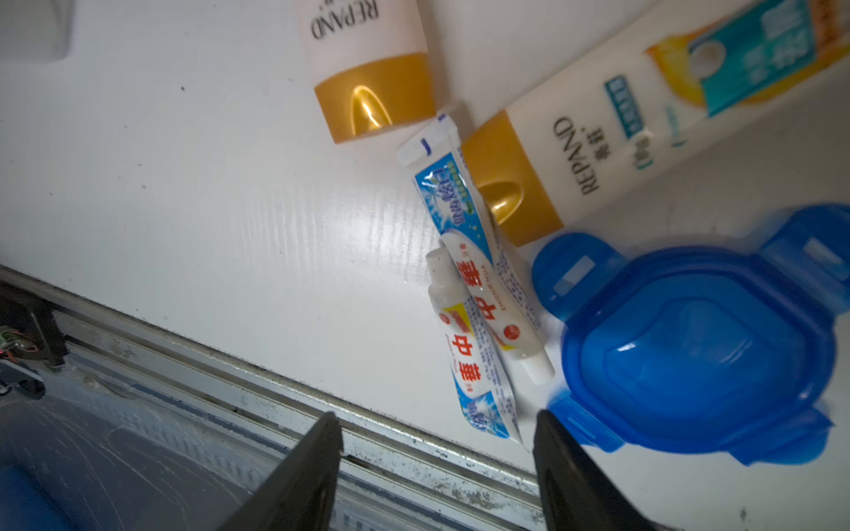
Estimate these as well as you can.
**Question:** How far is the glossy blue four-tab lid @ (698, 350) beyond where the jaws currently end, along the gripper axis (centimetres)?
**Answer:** Along the gripper's pointing direction, the glossy blue four-tab lid @ (698, 350) lies ahead of the fingertips by 2.7 centimetres.

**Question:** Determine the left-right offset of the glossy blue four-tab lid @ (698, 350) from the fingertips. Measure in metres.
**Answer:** I need to move sideways to line up with the glossy blue four-tab lid @ (698, 350), and the move is 0.103 metres to the right.

